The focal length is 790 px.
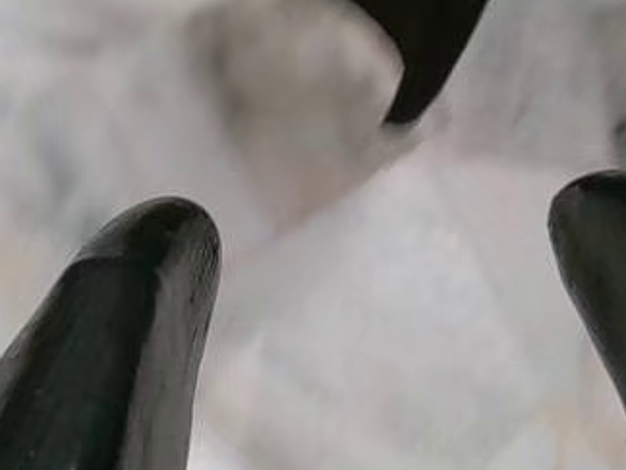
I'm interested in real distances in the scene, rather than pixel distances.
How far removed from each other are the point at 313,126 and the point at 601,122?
0.433 meters

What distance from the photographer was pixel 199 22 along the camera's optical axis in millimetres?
984

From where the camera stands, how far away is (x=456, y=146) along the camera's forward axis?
1.008 metres

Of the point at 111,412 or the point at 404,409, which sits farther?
the point at 404,409

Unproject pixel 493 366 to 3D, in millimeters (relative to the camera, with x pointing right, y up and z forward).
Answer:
(200, -145, 883)

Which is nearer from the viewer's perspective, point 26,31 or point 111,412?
point 111,412

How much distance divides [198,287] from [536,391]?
852mm

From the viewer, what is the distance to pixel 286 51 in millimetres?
1003

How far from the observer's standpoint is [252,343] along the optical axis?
0.814m

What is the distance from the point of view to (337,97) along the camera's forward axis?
0.990 m

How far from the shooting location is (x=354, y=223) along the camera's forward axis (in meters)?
0.910

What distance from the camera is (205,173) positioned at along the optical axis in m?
0.884

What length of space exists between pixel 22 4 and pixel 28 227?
0.989 ft

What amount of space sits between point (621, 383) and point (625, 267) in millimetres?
14

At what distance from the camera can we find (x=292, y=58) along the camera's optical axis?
3.276 feet

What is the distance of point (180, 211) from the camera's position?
3.54 inches

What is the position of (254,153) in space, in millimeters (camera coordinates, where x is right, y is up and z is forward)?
(-69, 96, 913)

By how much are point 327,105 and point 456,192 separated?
0.194 meters

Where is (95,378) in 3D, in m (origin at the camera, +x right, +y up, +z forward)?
(-0.017, -0.011, 0.060)

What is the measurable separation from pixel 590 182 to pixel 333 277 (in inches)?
30.43
